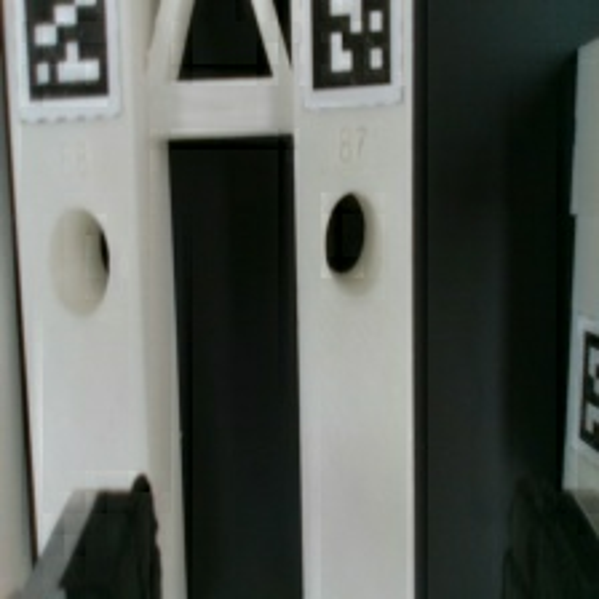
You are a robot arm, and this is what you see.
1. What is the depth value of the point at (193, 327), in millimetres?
139
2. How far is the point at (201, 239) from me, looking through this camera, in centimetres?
13.7
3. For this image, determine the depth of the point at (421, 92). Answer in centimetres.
13.6
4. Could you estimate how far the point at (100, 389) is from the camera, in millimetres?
108
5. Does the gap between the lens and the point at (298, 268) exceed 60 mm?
yes
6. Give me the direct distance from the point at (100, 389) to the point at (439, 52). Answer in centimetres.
11.4
